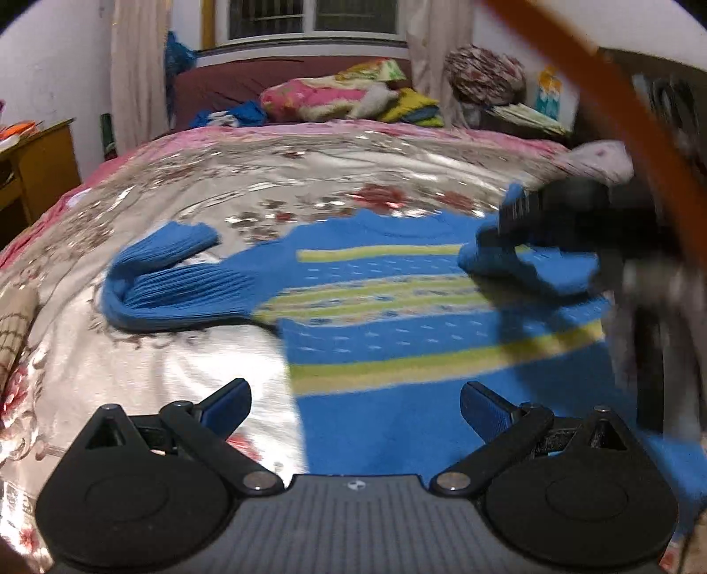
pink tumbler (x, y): Pink tumbler not found
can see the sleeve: Y
